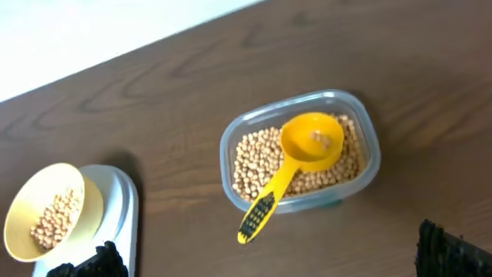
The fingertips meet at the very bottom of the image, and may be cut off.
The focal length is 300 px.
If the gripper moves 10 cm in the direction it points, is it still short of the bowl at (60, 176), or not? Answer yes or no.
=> Yes
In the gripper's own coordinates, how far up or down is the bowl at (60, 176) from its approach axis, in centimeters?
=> The up/down move of the end effector in its own frame that lines it up with the bowl at (60, 176) is 11.1 cm down.
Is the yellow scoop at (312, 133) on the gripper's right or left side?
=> Hmm, right.
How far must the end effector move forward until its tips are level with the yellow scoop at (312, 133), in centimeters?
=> 23.5 cm from the fingertips.
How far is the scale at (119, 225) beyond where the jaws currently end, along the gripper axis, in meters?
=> Around 0.232 m to go.
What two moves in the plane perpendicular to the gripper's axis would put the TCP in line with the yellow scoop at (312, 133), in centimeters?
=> The in-plane displacement from the gripper axis to the yellow scoop at (312, 133) amounts to 5.6 cm right and 3.9 cm down.
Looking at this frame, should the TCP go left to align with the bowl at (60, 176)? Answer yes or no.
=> Yes
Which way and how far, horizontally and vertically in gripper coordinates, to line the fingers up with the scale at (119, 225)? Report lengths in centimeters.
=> Aligning the claw with the scale at (119, 225) in the gripper's frame takes 18.2 cm left and 16.4 cm down.
